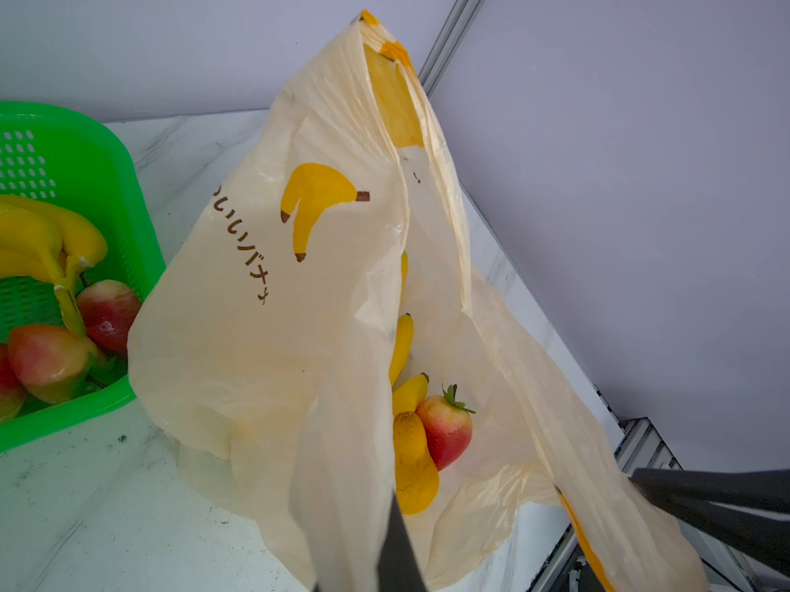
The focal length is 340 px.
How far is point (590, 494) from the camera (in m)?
0.144
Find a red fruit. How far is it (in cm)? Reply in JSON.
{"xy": [109, 305], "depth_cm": 29.1}
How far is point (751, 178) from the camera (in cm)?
41.5
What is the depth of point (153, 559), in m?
0.288
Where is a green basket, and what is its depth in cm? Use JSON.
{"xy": [38, 150], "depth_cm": 31.4}
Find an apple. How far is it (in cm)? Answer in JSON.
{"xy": [55, 358], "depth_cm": 26.1}
